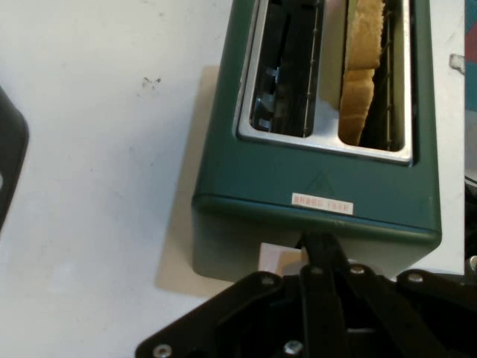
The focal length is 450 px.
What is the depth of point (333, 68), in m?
0.258
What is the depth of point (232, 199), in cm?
22.0
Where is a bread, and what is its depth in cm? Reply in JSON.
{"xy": [365, 13], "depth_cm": 21.4}
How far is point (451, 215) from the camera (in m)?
0.398
